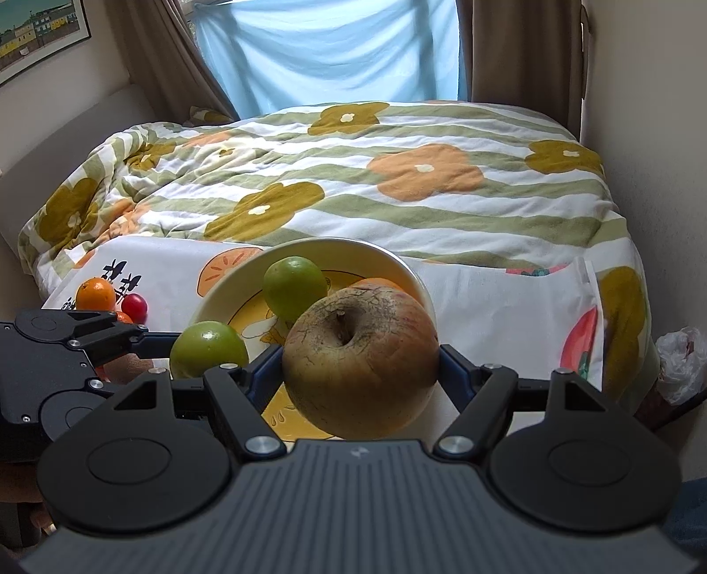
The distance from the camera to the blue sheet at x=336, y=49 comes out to 49.8 inches.
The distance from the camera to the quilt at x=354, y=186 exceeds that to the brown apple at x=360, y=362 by 25.6 inches.
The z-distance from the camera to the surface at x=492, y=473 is 1.8 inches.
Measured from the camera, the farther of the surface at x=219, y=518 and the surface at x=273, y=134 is the surface at x=273, y=134.
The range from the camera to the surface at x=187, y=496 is 1.5 inches.
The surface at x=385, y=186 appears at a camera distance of 29.1 inches.
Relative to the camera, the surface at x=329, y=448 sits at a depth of 2.2 inches.
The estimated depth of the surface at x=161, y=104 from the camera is 57.8 inches.
